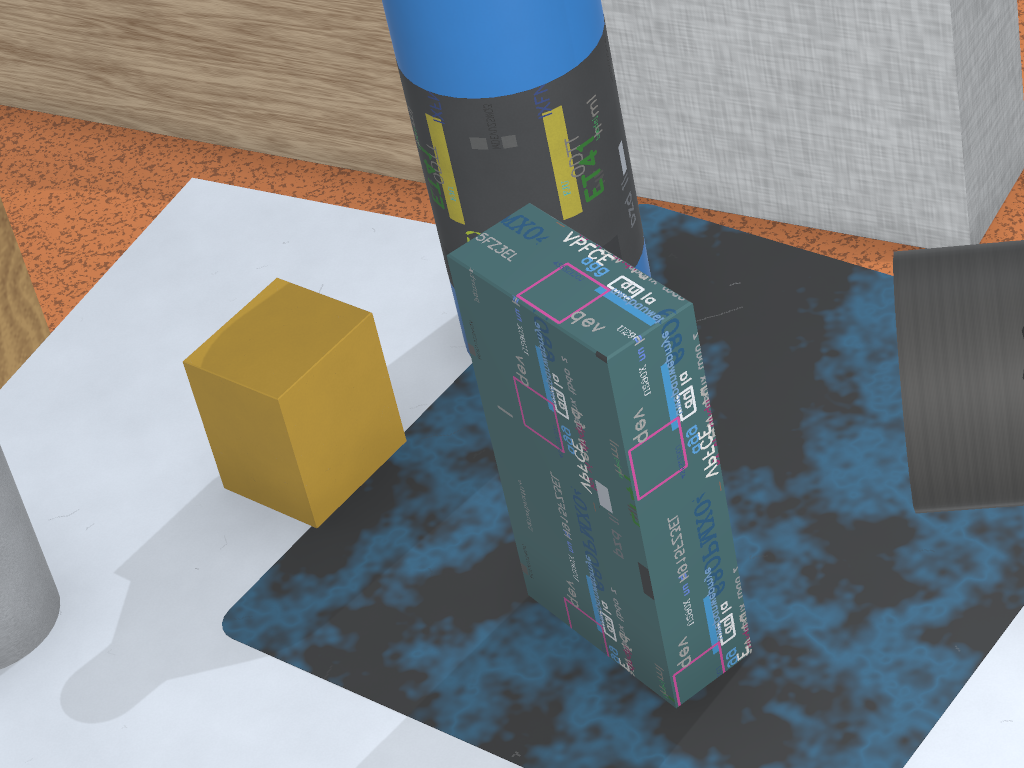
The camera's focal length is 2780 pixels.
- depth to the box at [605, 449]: 99 centimeters.
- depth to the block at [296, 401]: 114 centimeters.
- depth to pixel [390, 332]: 127 centimeters.
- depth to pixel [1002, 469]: 64 centimeters.
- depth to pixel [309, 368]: 114 centimeters.
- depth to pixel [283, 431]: 114 centimeters.
